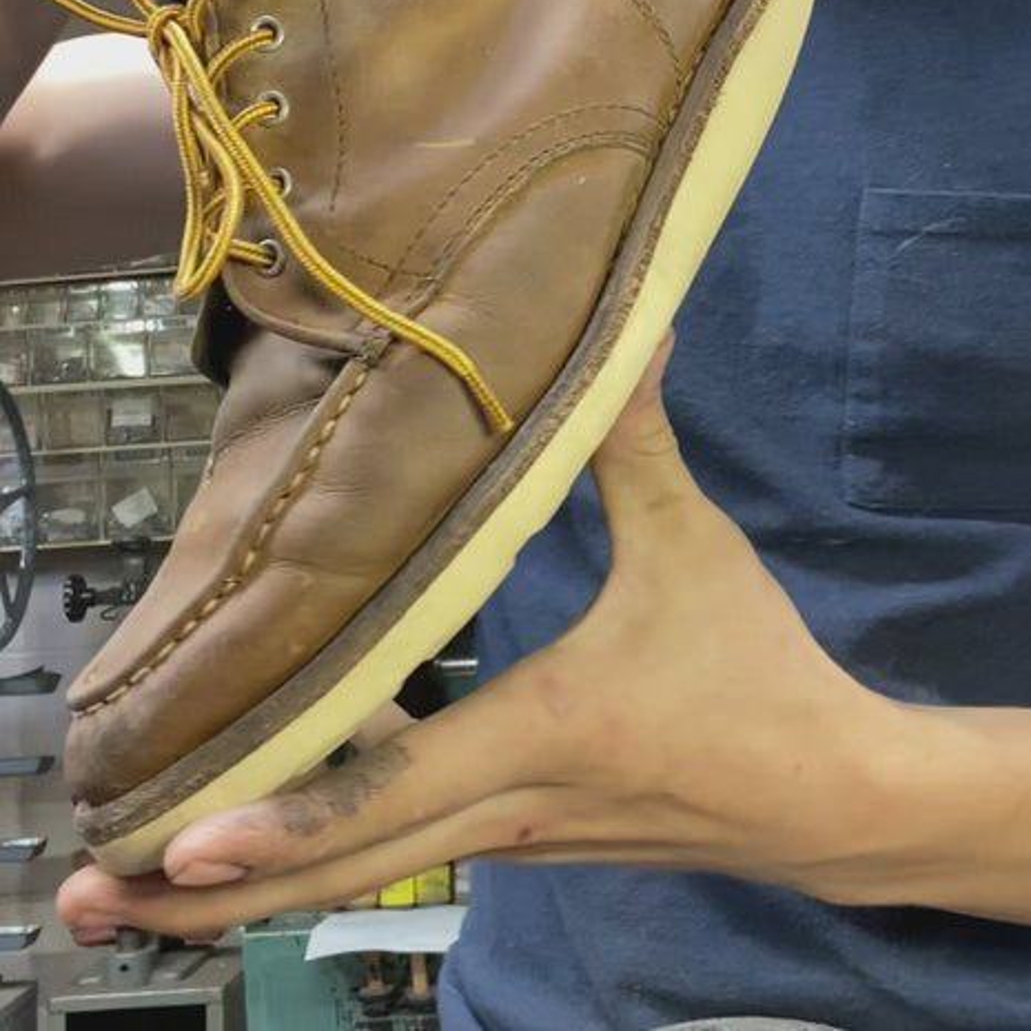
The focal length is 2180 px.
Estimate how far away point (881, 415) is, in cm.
62.3
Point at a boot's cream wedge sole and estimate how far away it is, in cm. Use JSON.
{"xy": [535, 451], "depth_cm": 52.4}
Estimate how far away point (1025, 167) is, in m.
0.63
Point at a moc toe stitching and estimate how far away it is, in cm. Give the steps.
Location: (247, 559)
Endpoints: (92, 715), (366, 369)
Apparent size = sqrt((366 - 92)^2 + (715 - 369)^2) = 441 px
True size ≈ 10.3 cm
Depth = focal length * true size / apparent size = 2180 * 10.3 / 441 = 50.9 cm
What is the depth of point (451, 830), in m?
0.49
